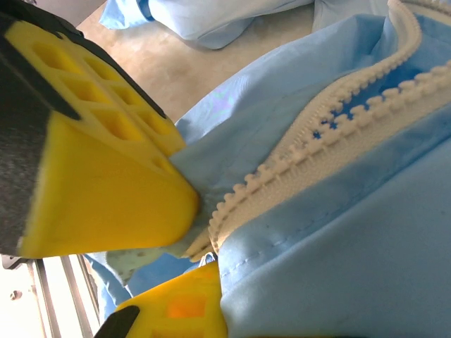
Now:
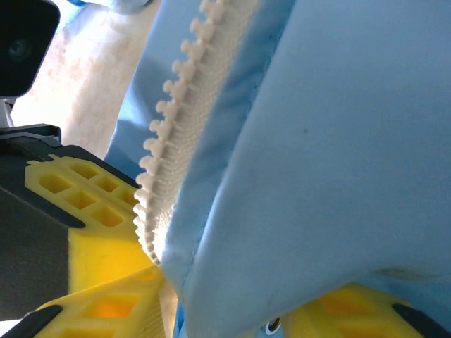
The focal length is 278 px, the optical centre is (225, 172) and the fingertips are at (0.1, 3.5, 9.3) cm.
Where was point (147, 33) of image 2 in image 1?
[209, 72]
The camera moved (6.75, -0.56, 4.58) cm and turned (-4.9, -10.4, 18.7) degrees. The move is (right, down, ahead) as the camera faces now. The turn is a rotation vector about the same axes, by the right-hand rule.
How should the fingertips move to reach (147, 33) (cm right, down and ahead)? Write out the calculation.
Same point in image 1: (209, 72)
Lens distortion: small
With the camera's turn undone = (209, 72) rotated by (4.9, 10.4, -18.7) degrees = (223, 48)
Disparity in x = 223 - 147 = 76 px
Pixels from centre = 223 - 225 = -2 px
Depth = (focal length * move right - pixels from centre * move ahead) / disparity = (278 * 6.75 - (-2) * 4.58) / 76 = (1876.5 - (-9.16)) / 76 = 1885.66 / 76 = 24.8 cm
Right of the camera: about -7.1 cm
Down from the camera: about -12.5 cm
Offset = (right, down, depth) - fingertips = (-7.1, -12.5, 24.8) - (0.1, 3.5, 9.3) = (-7.2, -16.0, 15.5) cm
Between the fingers? no
